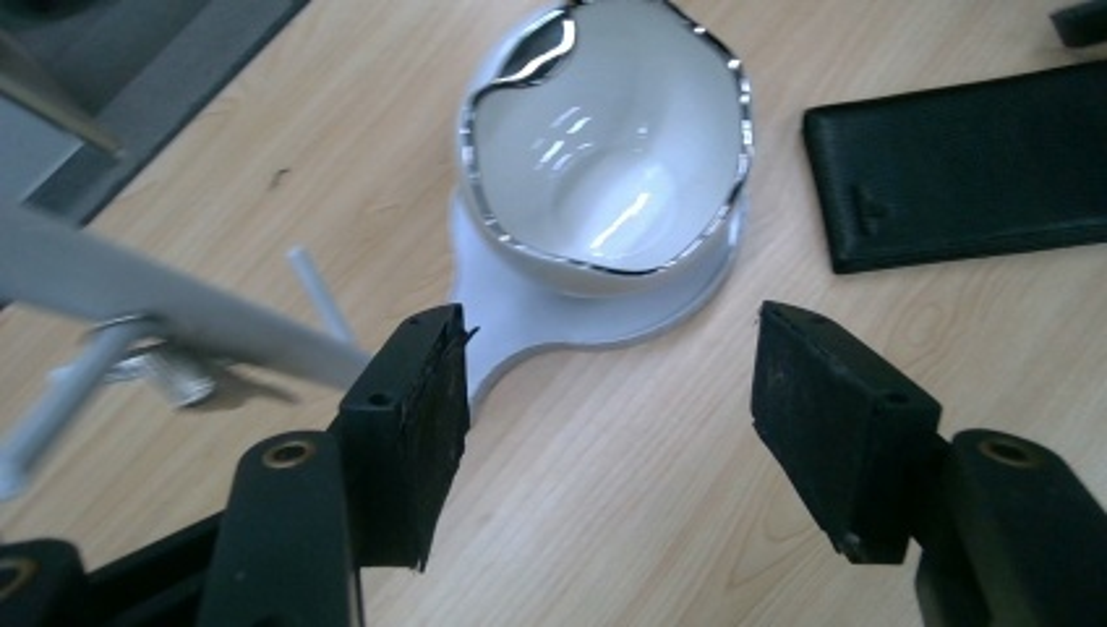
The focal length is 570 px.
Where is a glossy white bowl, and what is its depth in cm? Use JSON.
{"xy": [604, 147], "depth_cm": 31.9}
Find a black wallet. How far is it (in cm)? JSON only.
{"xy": [959, 168], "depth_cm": 28.3}
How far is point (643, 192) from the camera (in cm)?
31.3
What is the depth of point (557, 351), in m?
0.313
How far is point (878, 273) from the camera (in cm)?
29.2
